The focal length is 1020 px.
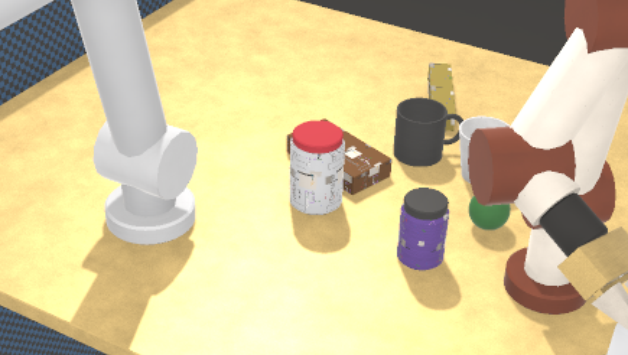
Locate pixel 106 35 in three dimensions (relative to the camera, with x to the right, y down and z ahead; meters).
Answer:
(-0.277, -0.190, 1.357)

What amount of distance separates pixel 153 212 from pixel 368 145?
0.408 metres

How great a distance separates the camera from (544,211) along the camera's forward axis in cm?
122.3

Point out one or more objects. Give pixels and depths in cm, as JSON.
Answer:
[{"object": "jar", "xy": [423, 228], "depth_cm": 150.2}, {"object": "box", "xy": [442, 88], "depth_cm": 194.6}, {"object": "mug", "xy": [422, 137], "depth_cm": 175.5}, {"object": "ball", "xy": [488, 215], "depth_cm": 160.2}]

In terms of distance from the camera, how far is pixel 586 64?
1205 millimetres

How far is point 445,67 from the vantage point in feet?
6.622

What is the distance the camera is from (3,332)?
2.140m

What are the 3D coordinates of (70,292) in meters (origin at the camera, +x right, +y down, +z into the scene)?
(-0.359, 0.169, 1.491)

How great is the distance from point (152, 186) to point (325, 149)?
0.275 m

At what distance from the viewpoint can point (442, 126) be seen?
69.36 inches

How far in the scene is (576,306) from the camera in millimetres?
1479

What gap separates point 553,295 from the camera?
4.798 feet

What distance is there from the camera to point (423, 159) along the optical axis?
5.843 feet
